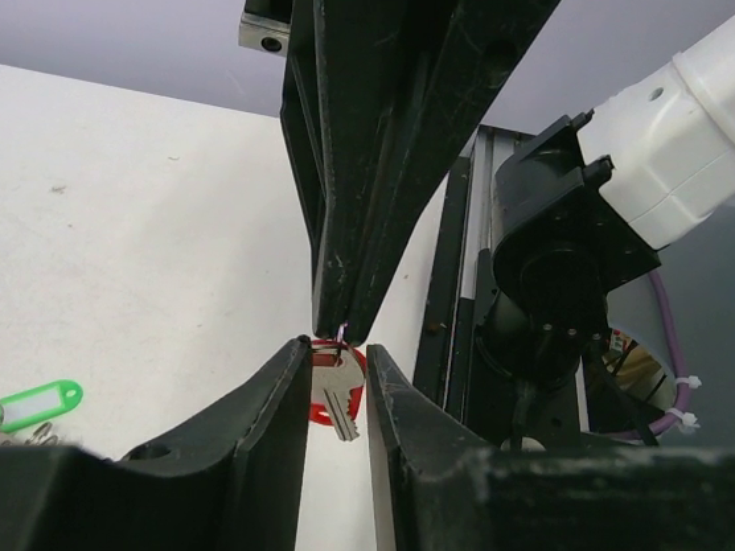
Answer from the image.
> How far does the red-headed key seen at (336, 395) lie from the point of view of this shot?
roughly 151 mm
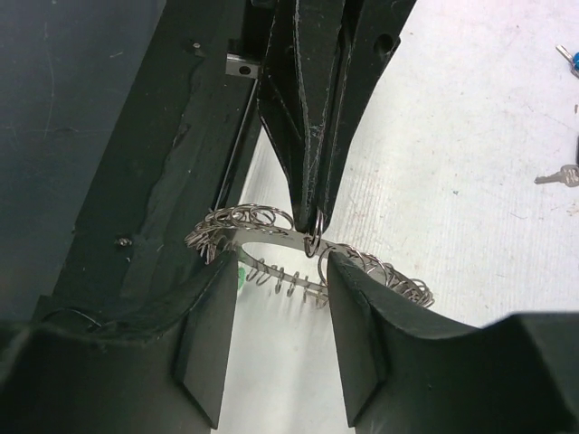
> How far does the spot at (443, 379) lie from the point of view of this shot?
roughly 48 mm
